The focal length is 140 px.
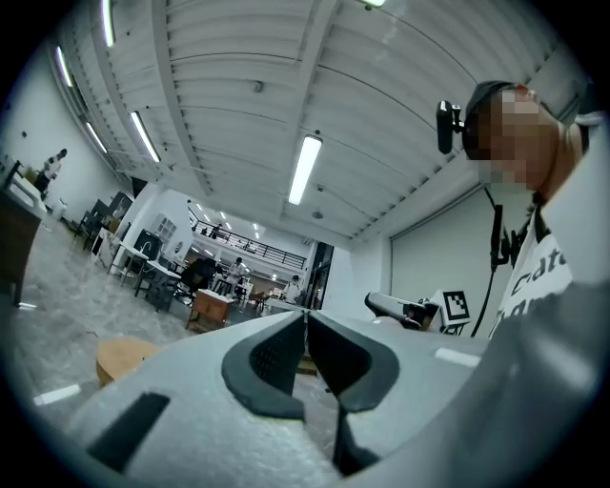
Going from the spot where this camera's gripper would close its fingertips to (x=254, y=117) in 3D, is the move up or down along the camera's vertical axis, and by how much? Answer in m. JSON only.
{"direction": "up", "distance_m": 1.589}

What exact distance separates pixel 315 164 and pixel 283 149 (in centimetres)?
50.4

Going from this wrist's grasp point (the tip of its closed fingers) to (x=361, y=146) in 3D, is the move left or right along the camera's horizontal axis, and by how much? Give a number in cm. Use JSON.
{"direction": "right", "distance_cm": 66.4}

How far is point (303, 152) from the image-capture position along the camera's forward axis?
144.1 cm

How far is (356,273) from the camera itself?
2980 millimetres

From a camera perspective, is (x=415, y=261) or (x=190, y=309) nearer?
(x=415, y=261)

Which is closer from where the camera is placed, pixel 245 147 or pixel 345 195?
pixel 245 147

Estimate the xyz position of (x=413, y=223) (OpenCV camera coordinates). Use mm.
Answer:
(1722, -261, 1998)

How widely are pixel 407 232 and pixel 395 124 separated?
1687 mm

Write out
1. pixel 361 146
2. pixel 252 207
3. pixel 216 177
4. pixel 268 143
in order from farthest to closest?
pixel 252 207 > pixel 216 177 > pixel 268 143 > pixel 361 146

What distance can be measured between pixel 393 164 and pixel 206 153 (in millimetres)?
3044

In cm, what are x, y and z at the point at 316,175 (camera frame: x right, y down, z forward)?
(16.5, -98.5, 210.0)

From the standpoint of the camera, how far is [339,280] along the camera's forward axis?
3690 millimetres

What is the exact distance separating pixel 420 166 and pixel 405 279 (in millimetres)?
1635

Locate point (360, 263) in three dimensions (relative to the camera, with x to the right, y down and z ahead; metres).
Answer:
(1.168, 0.512, 2.943)

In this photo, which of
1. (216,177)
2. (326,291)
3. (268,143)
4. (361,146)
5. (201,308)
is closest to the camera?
(361,146)

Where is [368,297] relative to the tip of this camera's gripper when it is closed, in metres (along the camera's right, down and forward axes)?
(0.109, 0.056, 0.137)

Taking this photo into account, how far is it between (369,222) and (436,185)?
4.815 ft

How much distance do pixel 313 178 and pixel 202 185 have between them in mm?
2526

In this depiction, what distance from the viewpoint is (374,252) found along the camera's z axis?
2.61 m

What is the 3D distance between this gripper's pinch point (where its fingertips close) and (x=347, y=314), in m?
3.16

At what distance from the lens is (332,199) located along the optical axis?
2.50m

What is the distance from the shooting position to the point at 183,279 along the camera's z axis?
2753 mm

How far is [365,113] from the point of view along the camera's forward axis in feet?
3.77

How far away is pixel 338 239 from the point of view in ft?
11.55

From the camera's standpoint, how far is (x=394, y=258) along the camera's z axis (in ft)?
7.57

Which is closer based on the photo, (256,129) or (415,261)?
(256,129)
